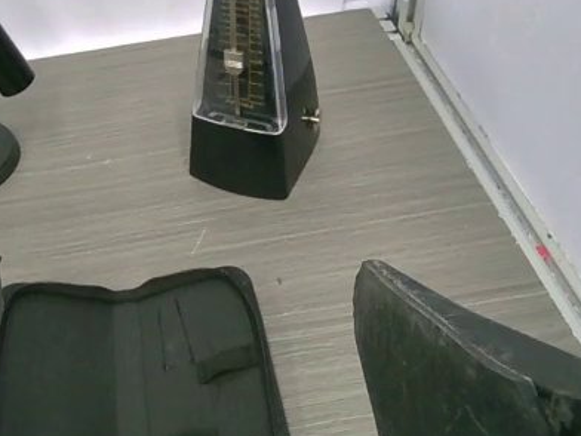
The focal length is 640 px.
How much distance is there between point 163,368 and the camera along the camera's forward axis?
0.43 meters

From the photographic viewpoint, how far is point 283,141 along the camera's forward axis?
50.7 centimetres

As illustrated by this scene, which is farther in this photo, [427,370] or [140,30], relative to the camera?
[140,30]

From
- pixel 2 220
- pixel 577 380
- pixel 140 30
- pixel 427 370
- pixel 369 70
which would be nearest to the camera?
pixel 577 380

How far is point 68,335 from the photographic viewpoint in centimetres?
42.3

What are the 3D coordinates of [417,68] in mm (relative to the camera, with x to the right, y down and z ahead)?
(126, -152, 679)

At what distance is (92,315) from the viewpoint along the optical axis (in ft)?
1.47

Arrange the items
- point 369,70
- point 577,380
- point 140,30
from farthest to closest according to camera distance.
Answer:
point 140,30
point 369,70
point 577,380

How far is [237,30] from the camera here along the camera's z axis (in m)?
0.46

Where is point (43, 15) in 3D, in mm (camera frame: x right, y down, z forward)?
(-280, -231, 687)

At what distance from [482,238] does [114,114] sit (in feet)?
1.17

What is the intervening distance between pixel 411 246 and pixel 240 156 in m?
0.15

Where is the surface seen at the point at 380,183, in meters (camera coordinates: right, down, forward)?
(0.072, -0.030, 0.560)

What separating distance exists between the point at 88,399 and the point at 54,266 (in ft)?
0.45

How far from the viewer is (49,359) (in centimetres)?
40.6

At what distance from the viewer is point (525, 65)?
1.792ft

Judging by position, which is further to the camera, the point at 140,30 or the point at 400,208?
the point at 140,30

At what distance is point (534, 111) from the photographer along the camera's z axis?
0.55 m

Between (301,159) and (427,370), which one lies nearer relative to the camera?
(427,370)

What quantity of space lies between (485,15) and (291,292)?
1.027 feet

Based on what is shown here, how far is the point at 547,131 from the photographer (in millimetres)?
530

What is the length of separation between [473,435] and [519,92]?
513 mm

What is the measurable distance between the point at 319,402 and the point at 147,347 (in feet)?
0.40
